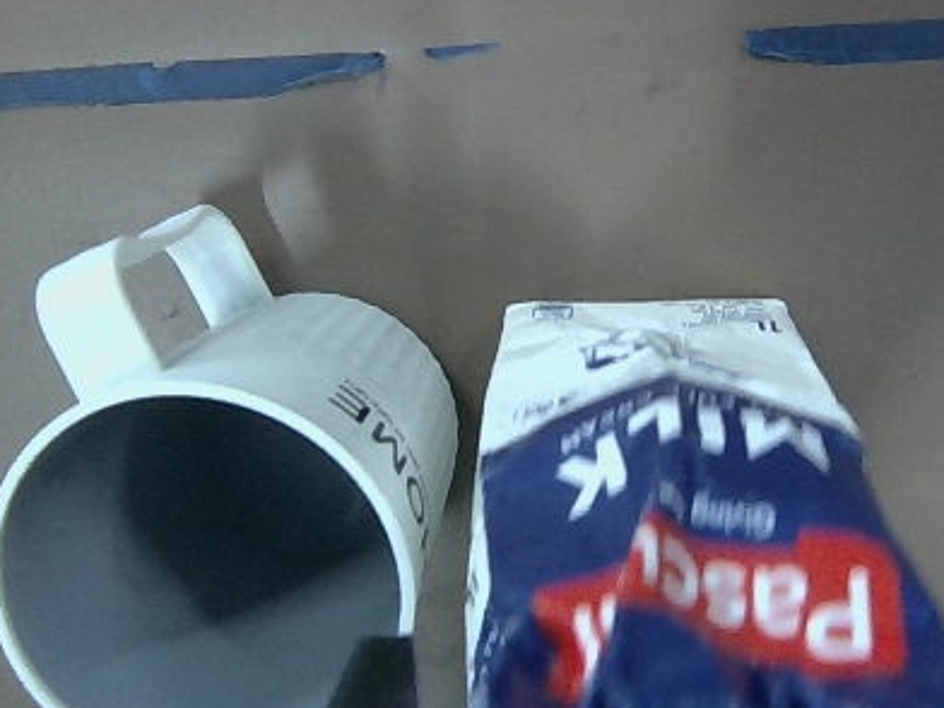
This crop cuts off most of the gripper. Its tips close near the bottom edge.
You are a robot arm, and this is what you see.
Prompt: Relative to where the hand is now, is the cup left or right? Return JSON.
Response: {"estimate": "left"}

